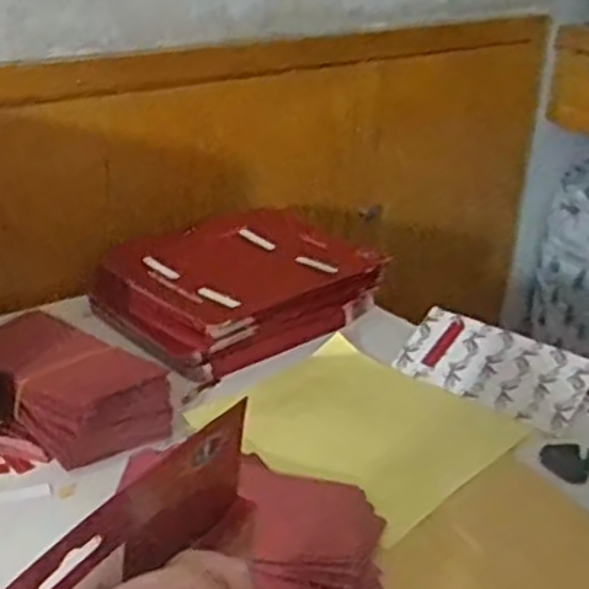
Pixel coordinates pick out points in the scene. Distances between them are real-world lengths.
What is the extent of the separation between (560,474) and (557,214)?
0.969 m

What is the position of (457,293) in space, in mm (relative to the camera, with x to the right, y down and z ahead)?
(311, -2, 1627)

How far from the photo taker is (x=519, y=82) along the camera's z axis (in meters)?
1.413

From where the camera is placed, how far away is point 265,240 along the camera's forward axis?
0.954 metres

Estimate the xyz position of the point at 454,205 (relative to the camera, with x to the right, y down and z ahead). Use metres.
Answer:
(0.290, -0.163, 1.547)

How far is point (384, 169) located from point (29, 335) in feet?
2.756

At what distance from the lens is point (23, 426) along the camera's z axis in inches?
27.19

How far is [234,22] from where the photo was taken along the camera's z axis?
1070mm

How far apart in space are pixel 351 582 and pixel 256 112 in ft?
2.265

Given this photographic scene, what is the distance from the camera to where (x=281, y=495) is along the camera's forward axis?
62.1cm

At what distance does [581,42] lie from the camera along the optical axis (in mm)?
1506

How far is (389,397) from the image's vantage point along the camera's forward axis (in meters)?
0.819

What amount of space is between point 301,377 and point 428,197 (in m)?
0.772

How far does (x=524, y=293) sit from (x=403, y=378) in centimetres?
90.0

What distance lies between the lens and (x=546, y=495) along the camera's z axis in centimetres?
66.1

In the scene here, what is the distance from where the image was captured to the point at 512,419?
76.0cm

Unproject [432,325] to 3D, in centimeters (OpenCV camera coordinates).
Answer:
(13.7, 3.1, 84.9)
